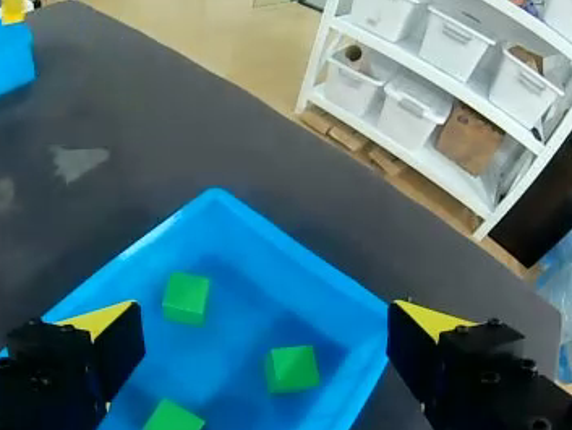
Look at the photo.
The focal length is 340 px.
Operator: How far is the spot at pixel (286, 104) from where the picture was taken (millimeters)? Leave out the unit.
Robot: 1751
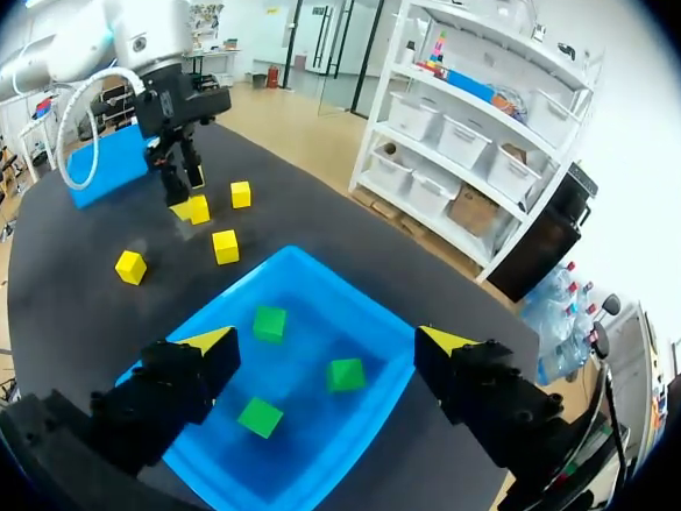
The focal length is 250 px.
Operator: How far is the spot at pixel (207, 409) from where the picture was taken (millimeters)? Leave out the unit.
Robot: 69
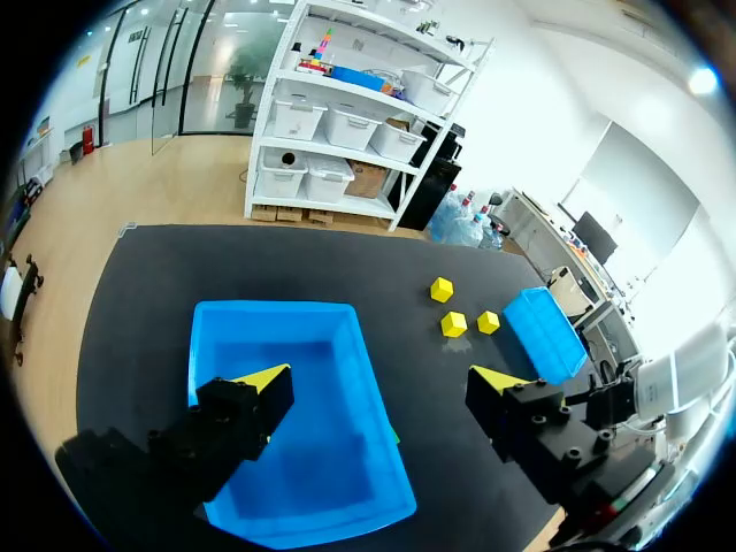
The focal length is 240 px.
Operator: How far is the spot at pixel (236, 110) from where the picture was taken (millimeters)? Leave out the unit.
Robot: 1929
